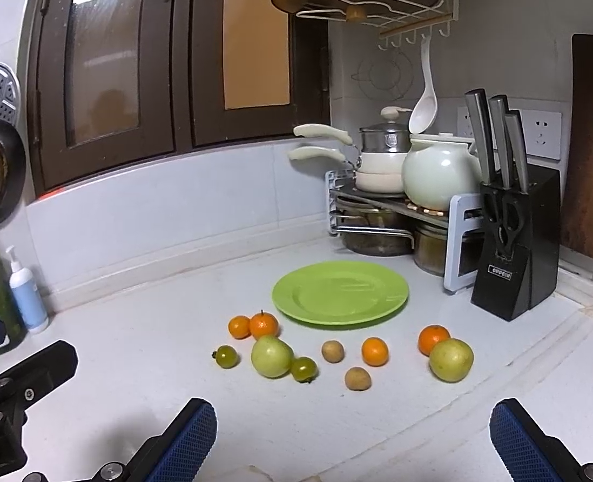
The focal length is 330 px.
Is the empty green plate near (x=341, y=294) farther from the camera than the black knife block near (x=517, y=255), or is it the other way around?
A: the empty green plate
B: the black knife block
A

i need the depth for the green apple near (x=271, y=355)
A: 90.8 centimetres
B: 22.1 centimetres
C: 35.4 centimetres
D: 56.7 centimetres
C

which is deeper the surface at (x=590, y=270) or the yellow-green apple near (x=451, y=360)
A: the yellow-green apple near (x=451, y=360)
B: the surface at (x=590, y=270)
B

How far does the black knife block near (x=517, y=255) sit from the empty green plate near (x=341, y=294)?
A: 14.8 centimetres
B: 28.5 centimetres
B

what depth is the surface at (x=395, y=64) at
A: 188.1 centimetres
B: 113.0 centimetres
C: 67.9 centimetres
C

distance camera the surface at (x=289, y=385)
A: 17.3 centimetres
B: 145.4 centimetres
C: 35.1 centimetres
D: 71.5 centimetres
C

